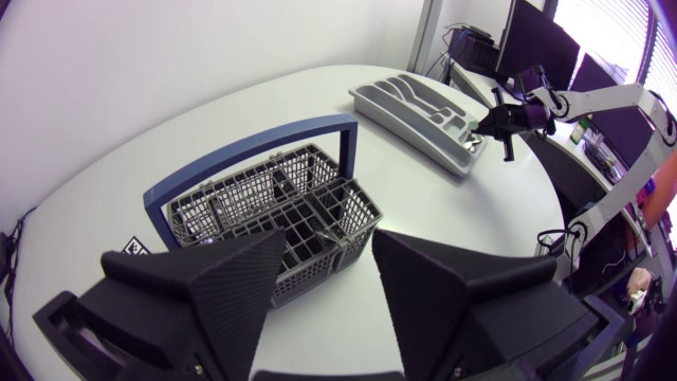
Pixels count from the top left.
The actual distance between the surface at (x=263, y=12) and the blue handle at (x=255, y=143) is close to 60.6 cm.
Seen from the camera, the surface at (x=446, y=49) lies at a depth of 132.5 cm.
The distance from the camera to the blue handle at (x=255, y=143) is 17.9 cm.
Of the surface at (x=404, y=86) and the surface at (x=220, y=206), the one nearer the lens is the surface at (x=220, y=206).
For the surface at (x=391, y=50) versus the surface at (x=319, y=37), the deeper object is the surface at (x=391, y=50).
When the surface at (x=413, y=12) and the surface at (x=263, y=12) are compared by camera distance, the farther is the surface at (x=413, y=12).
